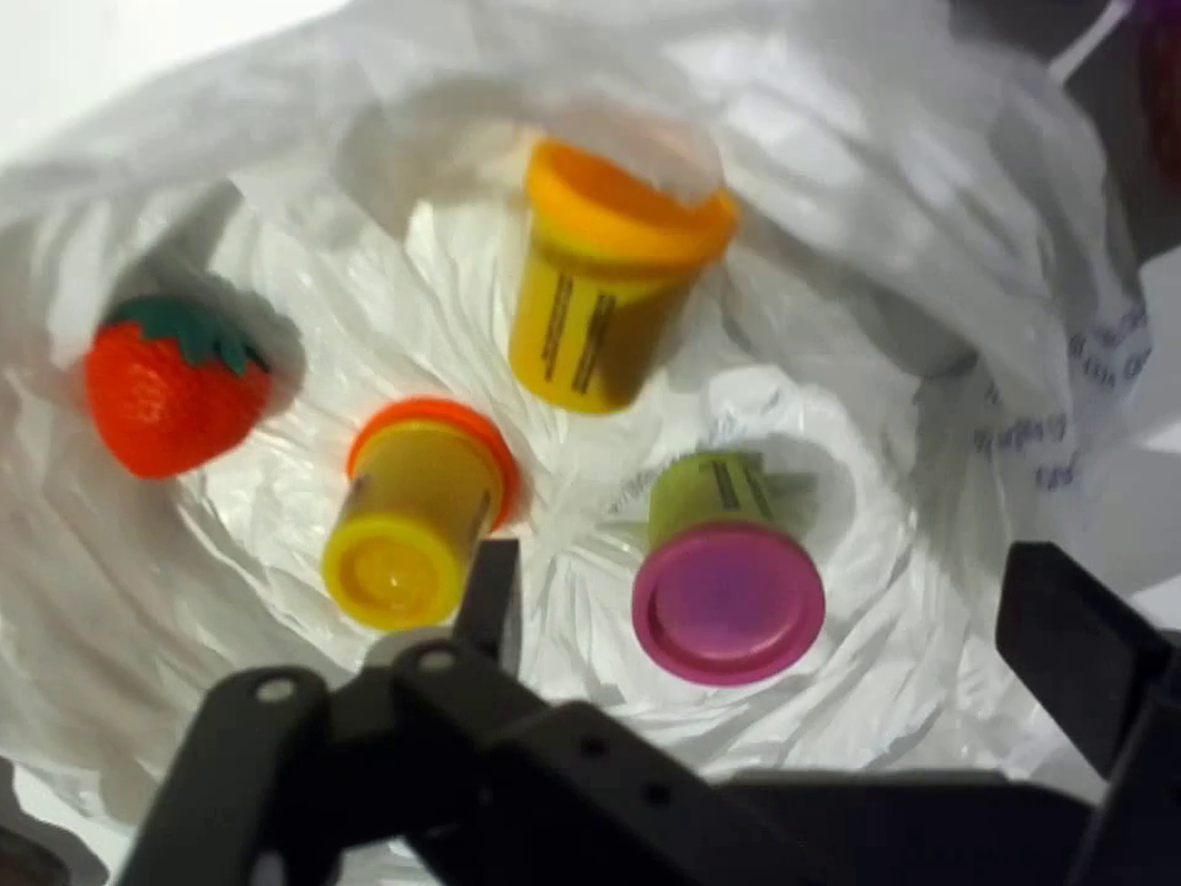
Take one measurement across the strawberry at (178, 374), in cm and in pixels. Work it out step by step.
Actual span ≈ 4.5 cm
Endpoints: (95, 427), (244, 334)
Span in the image = √((244 − 95)² + (427 − 334)²) = 176 px
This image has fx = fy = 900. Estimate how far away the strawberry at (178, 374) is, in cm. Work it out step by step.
Depth = focal length × actual span ÷ span in the image = 900 × 4.5 ÷ 176 = 23.0 cm
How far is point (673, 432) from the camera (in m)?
0.264
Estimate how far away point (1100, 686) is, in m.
0.129
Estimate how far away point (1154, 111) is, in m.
0.216
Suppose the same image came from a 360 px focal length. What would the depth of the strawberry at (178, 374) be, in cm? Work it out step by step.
Depth = focal length × actual span ÷ span in the image = 360 × 4.5 ÷ 176 = 9.2 cm
